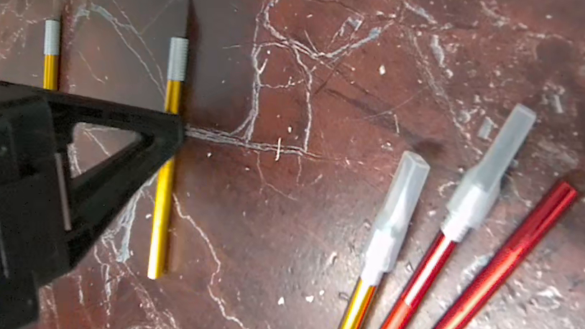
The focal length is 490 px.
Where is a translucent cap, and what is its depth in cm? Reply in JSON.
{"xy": [395, 215], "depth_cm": 17.4}
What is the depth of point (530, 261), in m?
0.160
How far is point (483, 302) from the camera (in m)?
0.161
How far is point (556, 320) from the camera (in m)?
0.155
